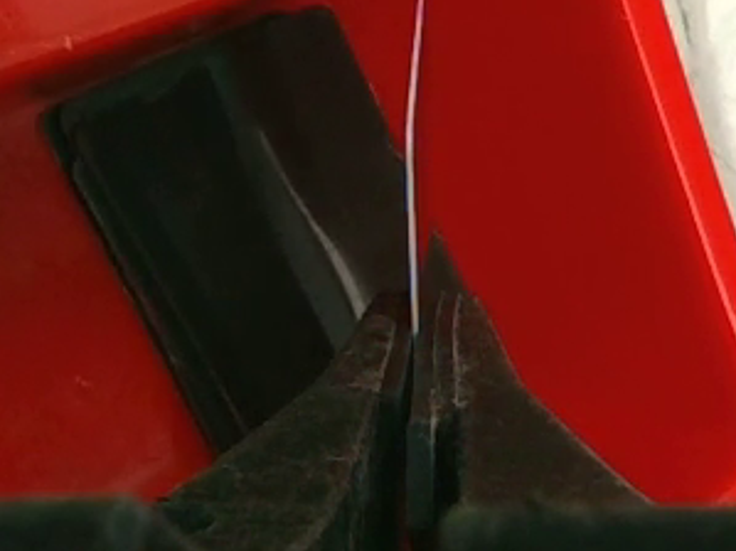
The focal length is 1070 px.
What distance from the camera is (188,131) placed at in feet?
0.649

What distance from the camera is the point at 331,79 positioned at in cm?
21.0

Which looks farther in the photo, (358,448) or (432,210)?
(432,210)

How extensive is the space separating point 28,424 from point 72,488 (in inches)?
0.56

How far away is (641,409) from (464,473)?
4.72 inches

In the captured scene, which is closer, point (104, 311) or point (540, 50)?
point (540, 50)

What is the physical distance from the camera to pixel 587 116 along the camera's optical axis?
0.173 m

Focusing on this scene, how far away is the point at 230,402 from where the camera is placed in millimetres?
205

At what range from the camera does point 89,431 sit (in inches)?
7.79

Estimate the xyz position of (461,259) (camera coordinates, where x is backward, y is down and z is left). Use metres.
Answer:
(-0.219, -0.003, -0.020)

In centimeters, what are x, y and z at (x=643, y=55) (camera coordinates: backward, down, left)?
(-16.1, -3.4, -4.3)

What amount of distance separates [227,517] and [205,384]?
0.130 m

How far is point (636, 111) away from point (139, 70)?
0.089 metres

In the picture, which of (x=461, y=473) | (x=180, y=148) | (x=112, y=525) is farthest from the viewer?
(x=180, y=148)

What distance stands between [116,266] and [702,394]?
0.350ft

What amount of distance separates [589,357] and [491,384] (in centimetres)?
10.2

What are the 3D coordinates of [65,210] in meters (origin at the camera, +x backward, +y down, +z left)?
(-0.194, -0.012, 0.053)

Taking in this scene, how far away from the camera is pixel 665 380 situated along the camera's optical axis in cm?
18.9

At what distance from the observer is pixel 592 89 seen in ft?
0.557

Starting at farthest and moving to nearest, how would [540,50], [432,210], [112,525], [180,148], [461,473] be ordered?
[432,210]
[180,148]
[540,50]
[461,473]
[112,525]

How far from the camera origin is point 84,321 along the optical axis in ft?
0.646

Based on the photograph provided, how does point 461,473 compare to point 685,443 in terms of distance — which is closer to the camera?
point 461,473

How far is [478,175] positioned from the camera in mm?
202
